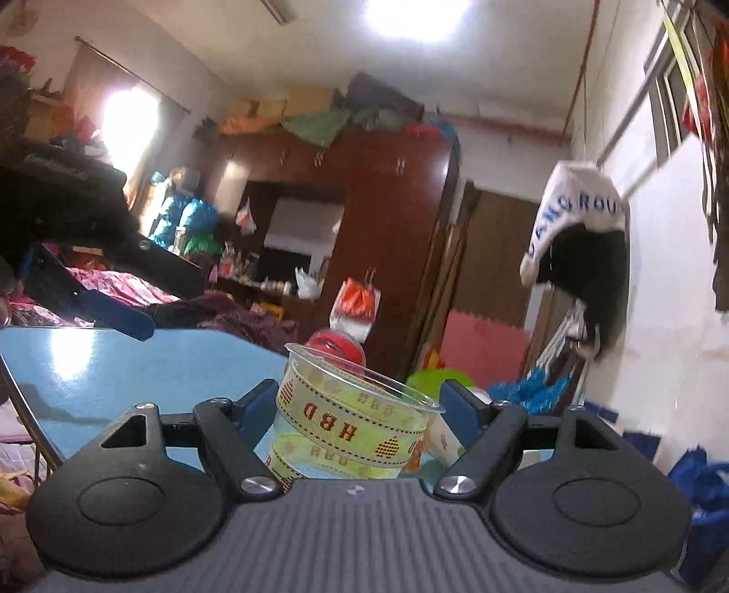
<question>Give me the depth of point column 206, row 86. Answer in m.</question>
<answer>approx. 3.47 metres</answer>
<question>Give me the depth of point column 207, row 96. Answer in m.</question>
<answer>approx. 3.55 metres</answer>
<question>Give me the depth of point column 353, row 185. Answer in m.</question>
<answer>approx. 2.77 metres</answer>
<question>Give me the depth of point column 350, row 176. Answer in m.</question>
<answer>approx. 2.79 metres</answer>
<question>Give me the depth of point column 421, row 59. Answer in m.</question>
<answer>approx. 2.56 metres</answer>
<question>Give me the depth of point column 116, row 133. Answer in m.</question>
<answer>approx. 2.56 metres</answer>
<question>From the camera, how far is point column 275, row 308 (m)?</question>
<answer>approx. 2.82 metres</answer>
